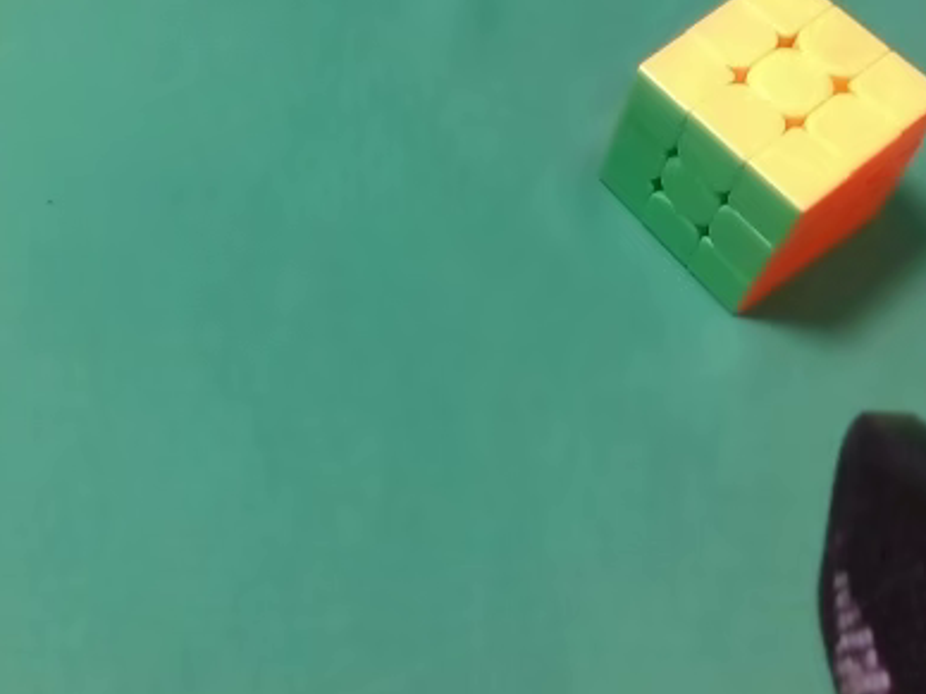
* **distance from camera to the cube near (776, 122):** 32.6 centimeters
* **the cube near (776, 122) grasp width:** 6.9 centimeters
